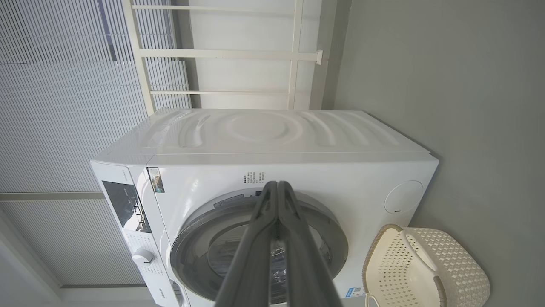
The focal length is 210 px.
Q1. Estimate the extra distance from the camera to the surface at <419, 62> compared with the surface at <484, 128>. Tell me briefly.
A1. 16.1 cm more distance.

Q2. Estimate the camera's range to the surface at <82, 166>. Tell me briefly.
A2. Roughly 134.7 cm.

Q3. What depth does the camera see the surface at <48, 226> at? Tell me briefly.
A3. Depth: 155.8 cm.

Q4. Can you tell how far the surface at <75, 100> is from the camera? Tell me briefly.
A4. Roughly 114.1 cm from the viewpoint.

Q5. From the surface at <419, 62>, how far is the surface at <75, 100>? Tell me briefly.
A5. About 161.0 cm apart.

Q6. Find the distance between the surface at <206, 91> and the camera. Tell me briefly.
A6. Around 112.8 cm.

Q7. Measure the surface at <82, 166> to the surface at <48, 226>, straight line. Tell me briefly.
A7. roughly 72.8 cm

Q8. For this image, is the surface at <425, 243> less than 70 cm away from the camera?
A8. Yes.

